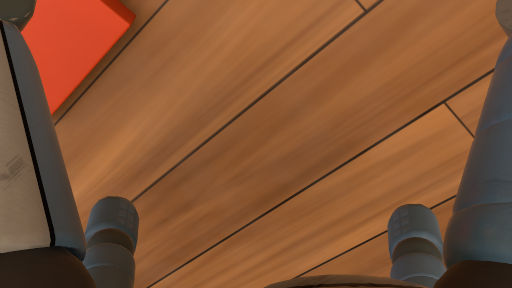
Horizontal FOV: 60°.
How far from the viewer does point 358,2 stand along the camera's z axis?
29.5cm

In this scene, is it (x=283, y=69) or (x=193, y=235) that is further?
(x=193, y=235)

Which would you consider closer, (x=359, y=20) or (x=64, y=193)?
(x=64, y=193)

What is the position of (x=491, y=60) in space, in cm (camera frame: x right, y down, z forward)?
(17.0, -6.0, 31.7)

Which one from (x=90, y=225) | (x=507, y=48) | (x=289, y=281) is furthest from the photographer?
(x=90, y=225)

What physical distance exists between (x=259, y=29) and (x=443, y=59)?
13.5cm

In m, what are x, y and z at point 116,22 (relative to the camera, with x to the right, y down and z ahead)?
(-0.092, -0.080, 0.291)

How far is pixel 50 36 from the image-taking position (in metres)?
0.300

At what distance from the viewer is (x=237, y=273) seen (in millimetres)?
497

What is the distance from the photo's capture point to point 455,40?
1.013ft

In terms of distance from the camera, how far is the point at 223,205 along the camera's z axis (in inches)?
16.79

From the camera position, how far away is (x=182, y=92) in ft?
1.134

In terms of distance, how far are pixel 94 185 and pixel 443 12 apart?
0.329 metres

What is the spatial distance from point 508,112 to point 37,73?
7.1 cm

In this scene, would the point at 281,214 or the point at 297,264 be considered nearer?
the point at 281,214

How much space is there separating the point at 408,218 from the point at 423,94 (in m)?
0.181

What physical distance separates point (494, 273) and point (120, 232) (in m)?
0.150

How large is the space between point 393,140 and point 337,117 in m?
0.054

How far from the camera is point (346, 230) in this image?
442mm

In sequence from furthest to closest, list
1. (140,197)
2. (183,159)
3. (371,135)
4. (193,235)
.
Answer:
(193,235)
(140,197)
(183,159)
(371,135)

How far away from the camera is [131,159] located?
0.393 metres

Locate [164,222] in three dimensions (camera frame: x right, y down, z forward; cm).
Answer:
(-9.3, 8.0, 44.6)

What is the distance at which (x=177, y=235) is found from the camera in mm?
458
